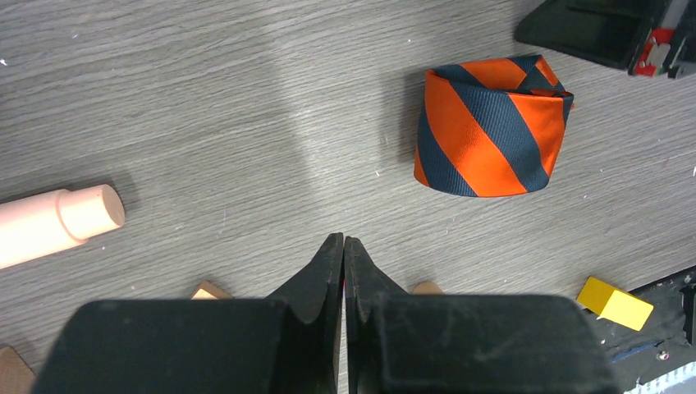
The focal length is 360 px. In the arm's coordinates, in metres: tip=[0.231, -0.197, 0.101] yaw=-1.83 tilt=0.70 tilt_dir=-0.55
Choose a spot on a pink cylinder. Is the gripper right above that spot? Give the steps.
Pink cylinder: pixel (52, 221)
Spot straight below the gripper: (311, 198)
Gap right in the picture ≈ -0.135 m
Gap up in the picture ≈ 0.001 m
Picture right, in the arm's axes = (cos(yaw), sin(yaw)) = (cos(-1.83), sin(-1.83)) = (-0.256, -0.967)
Picture up, in the arm's axes = (-sin(yaw), cos(yaw)) = (0.967, -0.256)
Move = gap right * picture right + gap up * picture up = -0.135 * (-0.256, -0.967) + 0.001 * (0.967, -0.256) = (0.036, 0.130) m
Goal = tip + move = (0.231, -0.197) + (0.036, 0.130) = (0.267, -0.067) m
Length of the move = sqrt(0.036^2 + 0.130^2) = 0.135 m
Lined up (within 0.02 m)? 0.135 >= 0.02, so no
